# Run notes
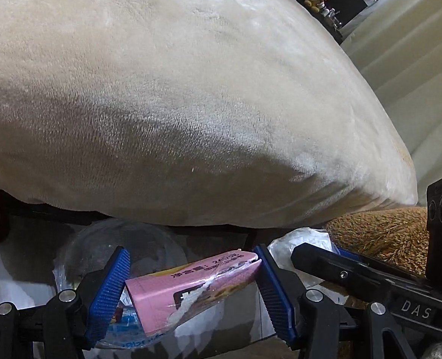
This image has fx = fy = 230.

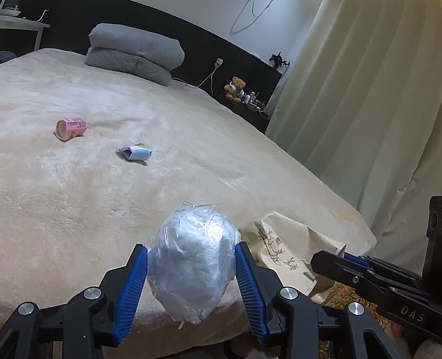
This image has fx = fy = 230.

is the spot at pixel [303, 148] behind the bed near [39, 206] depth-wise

yes

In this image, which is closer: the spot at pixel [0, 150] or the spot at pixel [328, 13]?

the spot at pixel [0, 150]

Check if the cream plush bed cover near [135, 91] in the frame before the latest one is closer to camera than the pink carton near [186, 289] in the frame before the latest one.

no

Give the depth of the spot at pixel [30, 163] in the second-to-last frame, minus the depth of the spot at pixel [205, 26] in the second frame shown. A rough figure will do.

-173 cm

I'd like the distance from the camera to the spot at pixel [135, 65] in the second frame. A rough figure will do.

135 cm

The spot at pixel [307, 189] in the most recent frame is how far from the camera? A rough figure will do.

73 cm

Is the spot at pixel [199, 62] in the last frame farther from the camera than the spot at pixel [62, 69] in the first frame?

yes

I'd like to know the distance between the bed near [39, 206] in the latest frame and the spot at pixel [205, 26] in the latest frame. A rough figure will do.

221 cm

